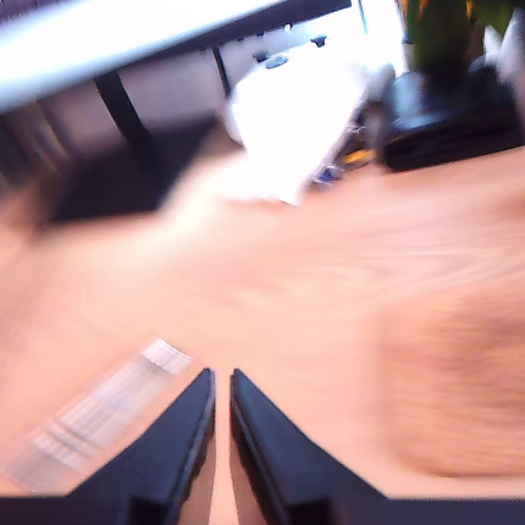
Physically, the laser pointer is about 5 inches in length.
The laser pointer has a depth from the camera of 13 inches.
